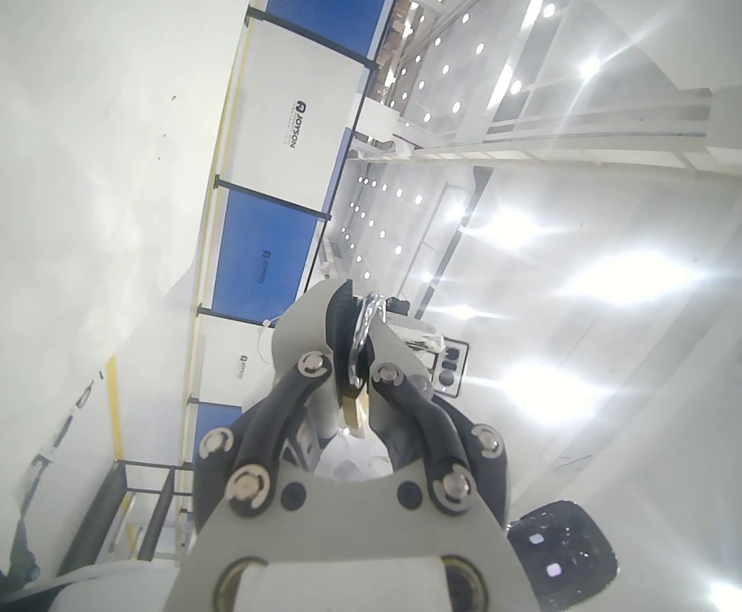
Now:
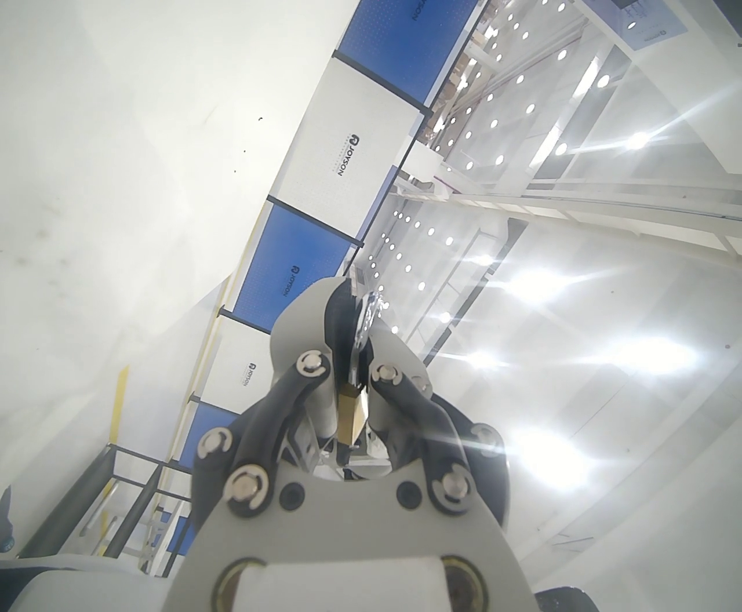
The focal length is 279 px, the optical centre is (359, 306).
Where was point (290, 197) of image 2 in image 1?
[244, 179]
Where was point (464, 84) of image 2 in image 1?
[409, 31]
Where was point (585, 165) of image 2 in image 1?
[542, 100]
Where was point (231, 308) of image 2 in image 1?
[209, 305]
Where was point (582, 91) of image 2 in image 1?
[530, 23]
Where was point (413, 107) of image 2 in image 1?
[356, 62]
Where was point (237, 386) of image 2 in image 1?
[233, 380]
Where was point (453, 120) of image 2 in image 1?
[404, 71]
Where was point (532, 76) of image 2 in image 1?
[477, 13]
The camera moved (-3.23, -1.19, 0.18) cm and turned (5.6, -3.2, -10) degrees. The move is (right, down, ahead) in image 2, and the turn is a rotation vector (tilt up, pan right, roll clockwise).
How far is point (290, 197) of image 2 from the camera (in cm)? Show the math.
In image 1: (244, 179)
Lens distortion: small
Corrected for the turn = (244, 179) rotated by (-5.6, 3.2, 10) degrees = (286, 197)
Disparity in x = 286 - 290 = -4 px, too small to triangulate
Estimated depth ≈ 315.2 cm
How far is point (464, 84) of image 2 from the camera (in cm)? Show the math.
In image 1: (409, 31)
Lens distortion: too large to triangulate
Estimated depth ≈ 652.5 cm
